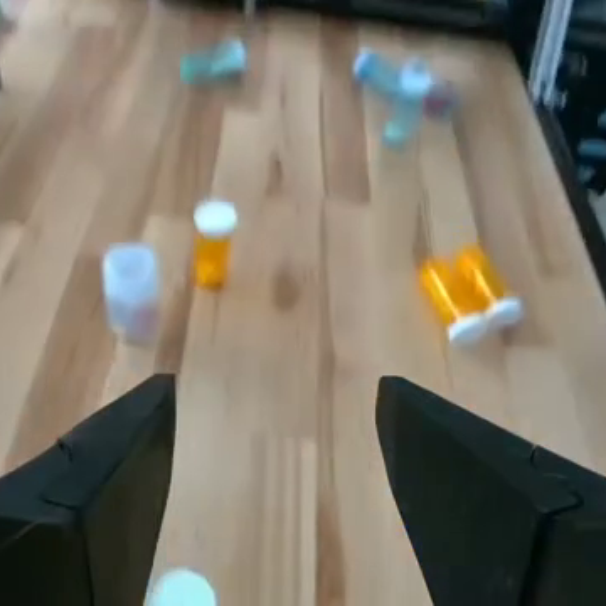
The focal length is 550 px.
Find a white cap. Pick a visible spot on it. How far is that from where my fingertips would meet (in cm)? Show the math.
Where the fingertips would meet: pixel (288, 402), depth ≈ 11.0 cm
White cap: pixel (212, 216), depth ≈ 34.1 cm
Forward = object depth - fingertip depth = 34.1 - 11.0 = 23.1 cm
Right of the fingertips ≈ -2.6 cm
Down from the fingertips ≈ -7.6 cm
Total distance = √(forward² + right² + down²) = √(23.1² + (-2.6)² + (-7.6)²) = 24.5 cm
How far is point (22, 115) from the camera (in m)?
0.467
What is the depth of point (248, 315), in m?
0.374
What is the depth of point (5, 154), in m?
0.438
